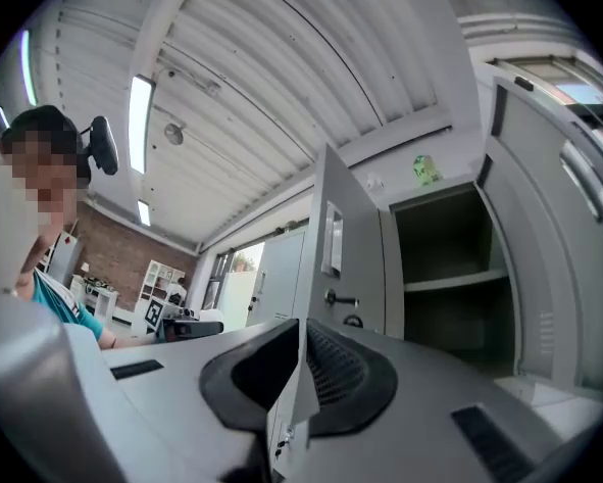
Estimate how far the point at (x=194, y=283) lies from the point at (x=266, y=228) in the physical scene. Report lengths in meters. 3.09
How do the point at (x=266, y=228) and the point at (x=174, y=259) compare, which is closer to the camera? point at (x=266, y=228)
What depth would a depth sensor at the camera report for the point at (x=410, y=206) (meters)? 0.38
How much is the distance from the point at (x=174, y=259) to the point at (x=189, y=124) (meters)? 4.11
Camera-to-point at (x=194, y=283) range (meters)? 3.63
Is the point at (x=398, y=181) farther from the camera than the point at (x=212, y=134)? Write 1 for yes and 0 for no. 0
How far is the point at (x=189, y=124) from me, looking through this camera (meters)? 1.13
